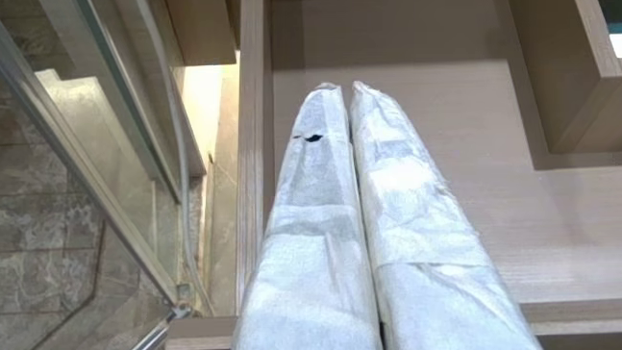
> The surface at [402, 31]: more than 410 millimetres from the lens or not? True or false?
True
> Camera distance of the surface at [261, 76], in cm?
46 centimetres
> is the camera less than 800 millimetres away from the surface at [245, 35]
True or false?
True
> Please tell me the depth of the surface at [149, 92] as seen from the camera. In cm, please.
63 centimetres
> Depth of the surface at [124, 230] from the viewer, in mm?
536 millimetres
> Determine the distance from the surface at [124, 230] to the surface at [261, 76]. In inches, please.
7 inches
